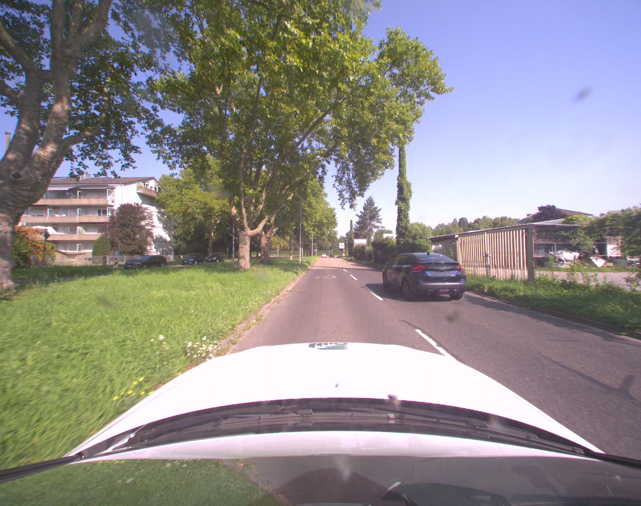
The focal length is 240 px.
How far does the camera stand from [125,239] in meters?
32.9

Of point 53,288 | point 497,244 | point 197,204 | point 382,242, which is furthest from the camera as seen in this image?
point 197,204

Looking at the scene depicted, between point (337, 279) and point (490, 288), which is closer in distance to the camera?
point (490, 288)

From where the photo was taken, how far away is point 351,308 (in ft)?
21.5

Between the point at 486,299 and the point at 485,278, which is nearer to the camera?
the point at 486,299

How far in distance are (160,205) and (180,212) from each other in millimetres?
13637

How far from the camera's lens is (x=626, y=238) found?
5.27m

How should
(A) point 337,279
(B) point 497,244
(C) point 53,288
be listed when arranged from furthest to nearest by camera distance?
1. (A) point 337,279
2. (B) point 497,244
3. (C) point 53,288

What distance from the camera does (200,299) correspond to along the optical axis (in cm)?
573

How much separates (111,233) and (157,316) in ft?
121

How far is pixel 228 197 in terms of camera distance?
44.2 feet

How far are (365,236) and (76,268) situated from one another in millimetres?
66772

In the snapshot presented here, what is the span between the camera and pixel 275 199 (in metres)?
14.6

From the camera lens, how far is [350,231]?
72357 millimetres

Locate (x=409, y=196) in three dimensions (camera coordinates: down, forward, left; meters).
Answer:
(-4.39, 19.18, -6.79)

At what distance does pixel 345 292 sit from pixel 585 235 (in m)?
6.89

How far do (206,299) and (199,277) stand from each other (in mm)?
3995

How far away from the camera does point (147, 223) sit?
121 ft

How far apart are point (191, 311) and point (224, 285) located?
141 inches

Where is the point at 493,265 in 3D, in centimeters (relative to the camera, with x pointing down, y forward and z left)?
(56, 956, -671)

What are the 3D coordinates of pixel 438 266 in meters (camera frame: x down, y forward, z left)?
(0.43, 6.82, -3.24)

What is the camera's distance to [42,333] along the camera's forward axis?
3219 millimetres

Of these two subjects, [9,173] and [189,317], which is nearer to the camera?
[189,317]
